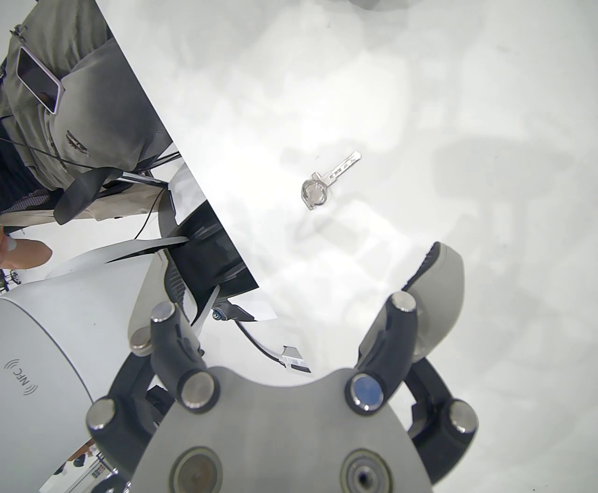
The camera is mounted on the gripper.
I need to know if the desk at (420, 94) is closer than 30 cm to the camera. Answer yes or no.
Yes

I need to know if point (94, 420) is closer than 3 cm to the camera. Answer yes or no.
No

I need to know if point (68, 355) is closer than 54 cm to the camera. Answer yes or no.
Yes

